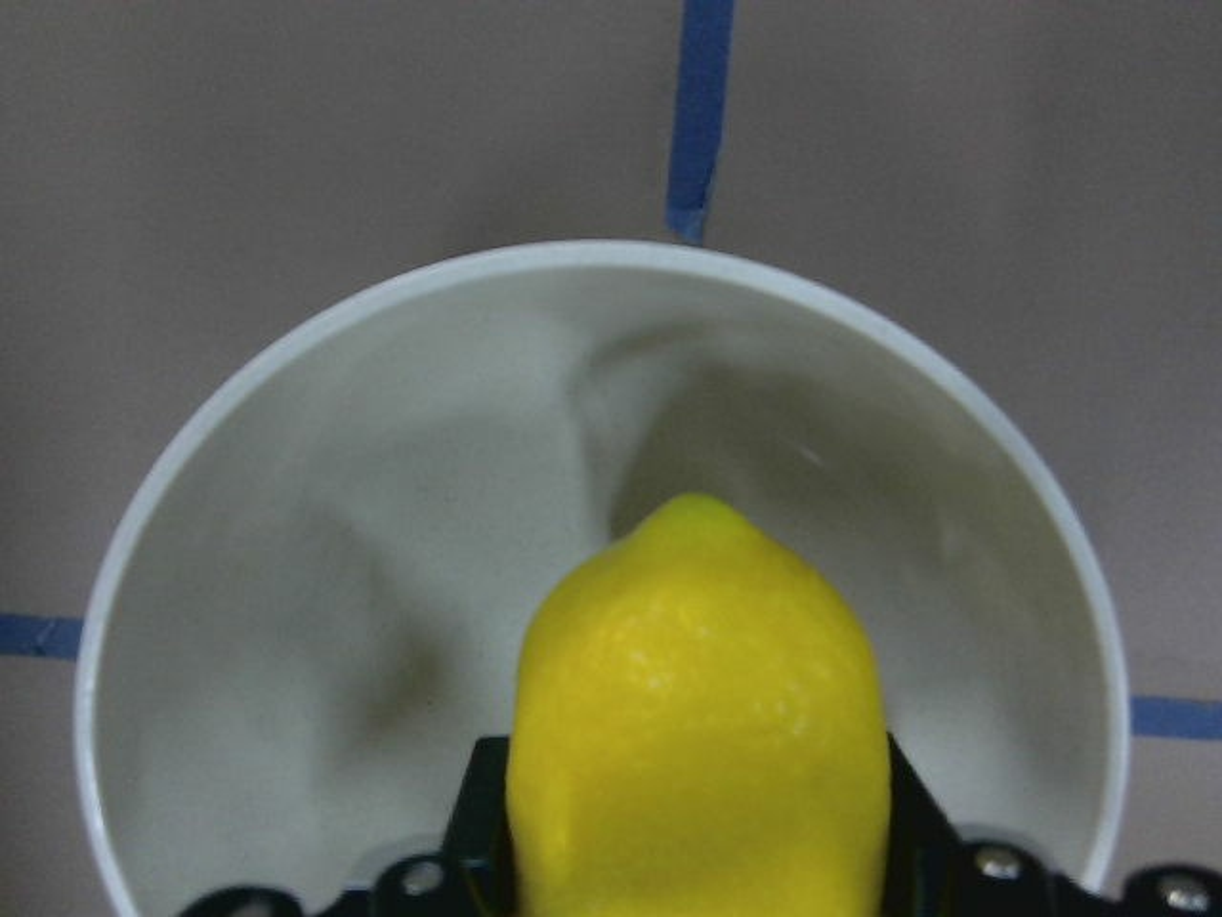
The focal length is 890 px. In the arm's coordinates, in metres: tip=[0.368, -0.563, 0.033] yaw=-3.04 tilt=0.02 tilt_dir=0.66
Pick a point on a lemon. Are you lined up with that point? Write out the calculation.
Lemon: at (697, 749)
Where the gripper would land: (680, 778)
Error right in the picture ≈ 0.001 m
Error up in the picture ≈ 0.021 m
Picture right, in the arm's axes = (cos(yaw), sin(yaw)) = (cos(-3.04), sin(-3.04)) = (-0.995, -0.101)
Picture up, in the arm's axes = (-sin(yaw), cos(yaw)) = (0.101, -0.995)
Move = error right · picture right + error up · picture up = 0.001 · (-0.995, -0.101) + 0.021 · (0.101, -0.995) = (0.001, -0.021) m
Goal = tip + move = (0.368, -0.563) + (0.001, -0.021) = (0.369, -0.584) m
Distance to move = √(0.001² + (-0.021)²) = 0.021 m
Lined up (within 0.02 m)? 0.021 ≥ 0.02, so no
